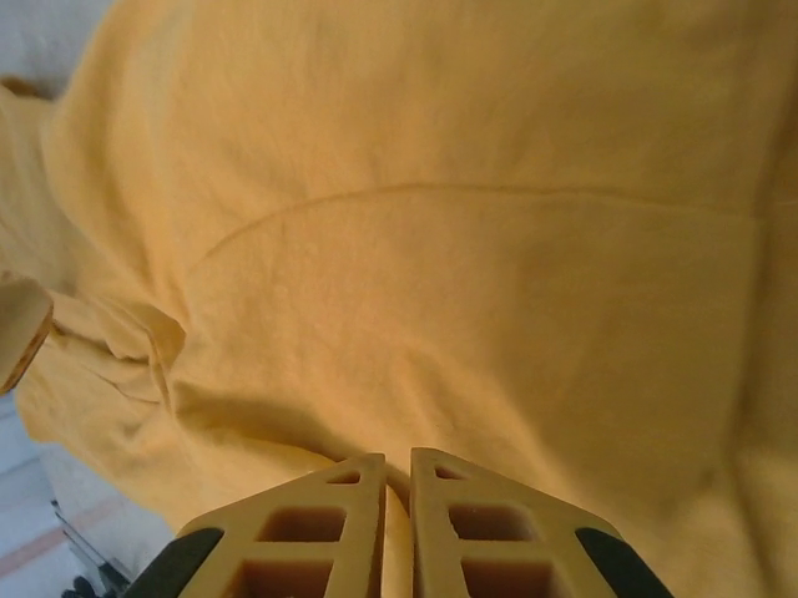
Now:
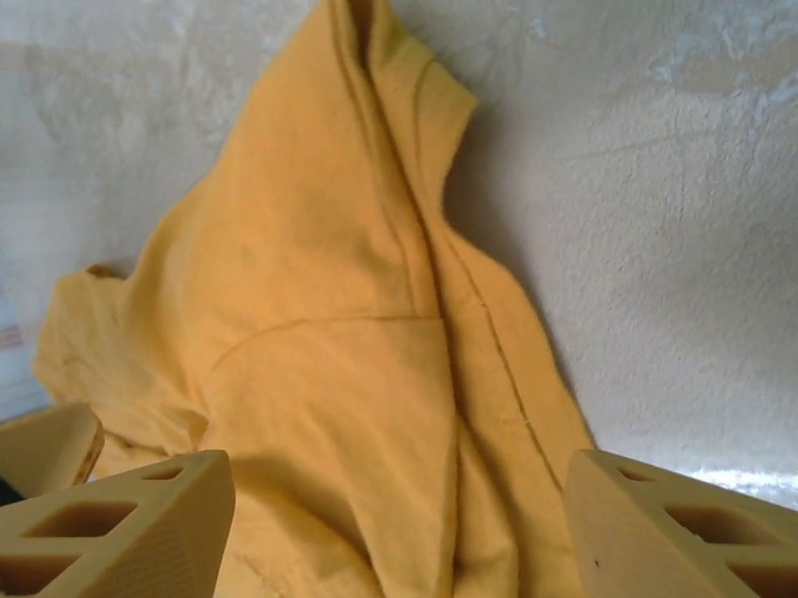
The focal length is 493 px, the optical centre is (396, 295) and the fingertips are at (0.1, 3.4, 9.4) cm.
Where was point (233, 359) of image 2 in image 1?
[251, 242]
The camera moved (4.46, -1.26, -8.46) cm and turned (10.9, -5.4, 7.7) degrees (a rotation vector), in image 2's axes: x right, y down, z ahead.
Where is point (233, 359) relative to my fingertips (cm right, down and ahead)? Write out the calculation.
Match in image 1: (251, 242)
Lens distortion: small
Corrected for the turn = (251, 242) rotated by (-10.9, 5.4, -7.7) degrees = (301, 352)
Shift in x = 301 - 233 = 68 px
Pixels from centre = 301 - 396 = -95 px
Depth = (focal length × move right - pixels from centre × move ahead) / shift = (493 × 4.46 - (-95) × (-8.46)) / 68 = (2198.78 - 803.7) / 68 = 1395.08 / 68 = 20.5 cm
Right of the camera = (x - centre x) × depth / focal length = (233 - 396) × 20.5 / 493 = -6.8 cm
Down from the camera = (y - centre y) × depth / focal length = (359 - 295) × 20.5 / 493 = 2.7 cm
From the fingertips = (right, down, depth) - fingertips = (-6.8, 2.7, 20.5) - (0.1, 3.4, 9.4) = (-6.9, -0.7, 11.1) cm
Is that point where the fingertips would close? no
